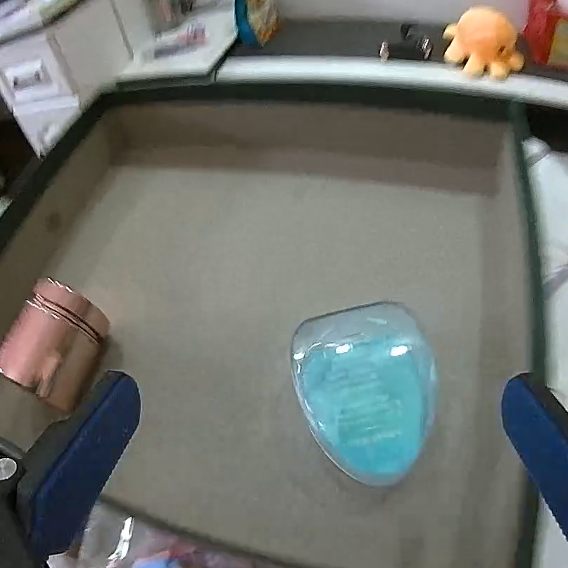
<question>How wide is the blue insert from the gripper's point of view? I need it in mm.</question>
<answer>59</answer>
<question>distance from camera to the box? I need it in mm.</question>
<answer>171</answer>
